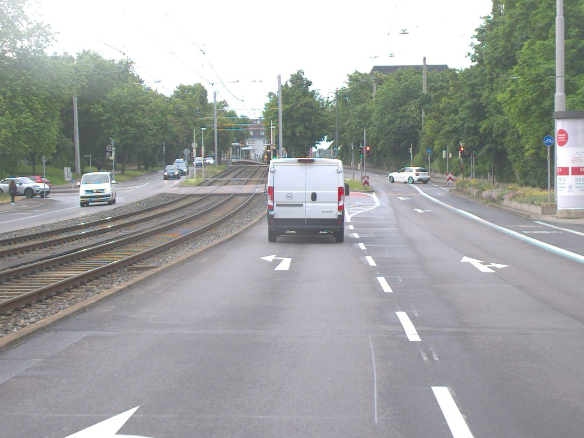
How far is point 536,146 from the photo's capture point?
243 feet

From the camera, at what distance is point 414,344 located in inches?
520

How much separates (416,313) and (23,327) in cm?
507

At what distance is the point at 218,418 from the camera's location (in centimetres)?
893

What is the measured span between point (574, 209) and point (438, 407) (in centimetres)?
4390

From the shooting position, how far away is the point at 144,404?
9457mm

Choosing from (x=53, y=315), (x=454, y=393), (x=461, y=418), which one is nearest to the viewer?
(x=461, y=418)

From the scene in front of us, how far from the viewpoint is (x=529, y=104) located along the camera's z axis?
225ft

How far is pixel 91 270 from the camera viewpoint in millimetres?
24739

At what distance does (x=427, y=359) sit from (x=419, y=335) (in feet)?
5.98

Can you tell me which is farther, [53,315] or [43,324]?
[53,315]

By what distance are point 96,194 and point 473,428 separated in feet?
232

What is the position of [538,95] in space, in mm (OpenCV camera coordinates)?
(12335, -6162, 66555)

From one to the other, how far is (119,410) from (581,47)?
59.7m

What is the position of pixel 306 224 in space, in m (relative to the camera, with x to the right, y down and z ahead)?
(0.36, 0.13, 33.89)

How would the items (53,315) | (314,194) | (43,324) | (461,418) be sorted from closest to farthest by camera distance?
(461,418), (43,324), (53,315), (314,194)

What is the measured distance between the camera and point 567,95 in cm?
6365

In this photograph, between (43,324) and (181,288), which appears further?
(181,288)

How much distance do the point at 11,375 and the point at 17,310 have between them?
5.62m

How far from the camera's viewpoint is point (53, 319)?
14543mm

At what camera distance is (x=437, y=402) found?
967cm

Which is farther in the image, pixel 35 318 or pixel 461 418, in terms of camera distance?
pixel 35 318

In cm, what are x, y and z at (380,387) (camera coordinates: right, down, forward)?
(69, 131, 1036)
